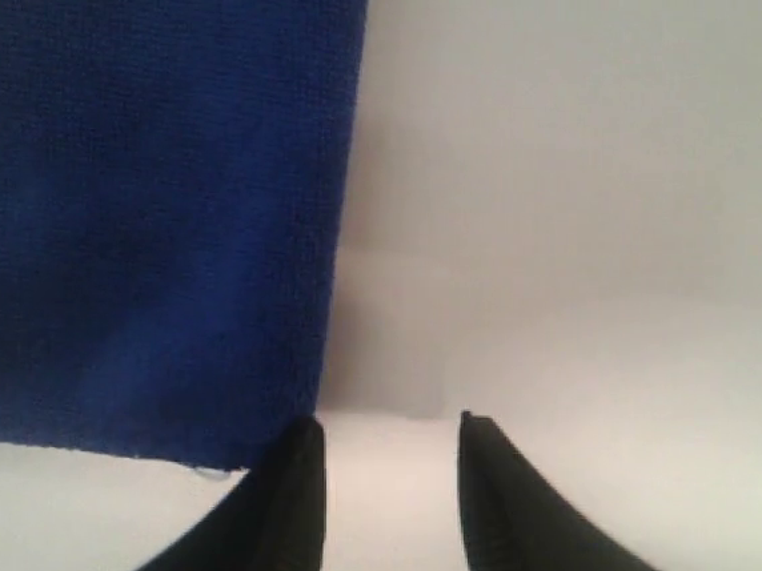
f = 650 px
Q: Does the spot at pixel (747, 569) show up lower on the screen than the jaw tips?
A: yes
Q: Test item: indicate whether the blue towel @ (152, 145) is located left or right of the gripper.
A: left
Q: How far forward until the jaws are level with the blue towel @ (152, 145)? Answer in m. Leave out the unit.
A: 0.019
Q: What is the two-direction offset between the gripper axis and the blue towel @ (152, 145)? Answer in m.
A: left 0.043; up 0.055
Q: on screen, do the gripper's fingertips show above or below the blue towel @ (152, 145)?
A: below
